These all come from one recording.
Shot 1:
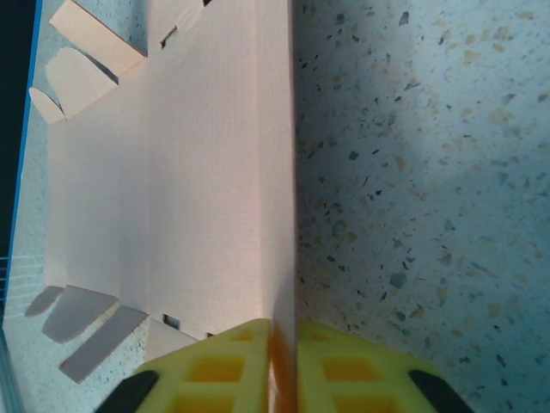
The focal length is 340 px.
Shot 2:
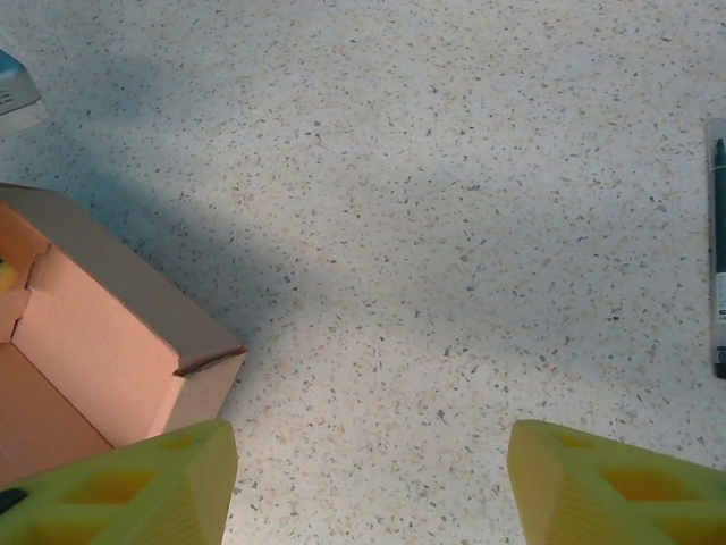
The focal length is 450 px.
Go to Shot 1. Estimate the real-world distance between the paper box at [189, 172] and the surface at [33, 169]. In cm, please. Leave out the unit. 31.8
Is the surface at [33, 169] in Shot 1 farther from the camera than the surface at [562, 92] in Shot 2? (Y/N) Y.
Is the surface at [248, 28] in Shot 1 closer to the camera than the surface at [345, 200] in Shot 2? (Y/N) Y.
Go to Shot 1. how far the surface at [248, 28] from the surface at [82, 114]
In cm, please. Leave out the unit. 18.1
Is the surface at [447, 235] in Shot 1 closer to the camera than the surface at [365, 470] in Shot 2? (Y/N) Y.
